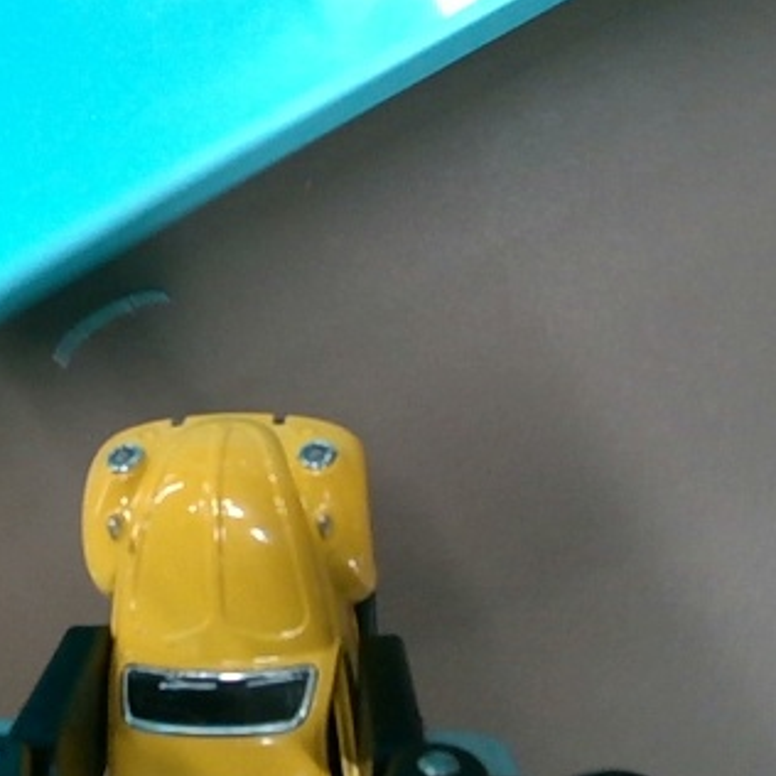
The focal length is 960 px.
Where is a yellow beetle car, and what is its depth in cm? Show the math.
Position in the image: (227, 531)
Edges: (111, 676), (354, 676)
Span in pixels = 354 - 111 = 243 px
Physical span ≈ 3.8 cm
Distance = focal length · physical span / span in pixels = 960 · 3.8 / 243 = 15.0 cm
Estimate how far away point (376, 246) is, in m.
0.288
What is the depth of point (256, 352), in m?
0.298
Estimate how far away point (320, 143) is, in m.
0.287
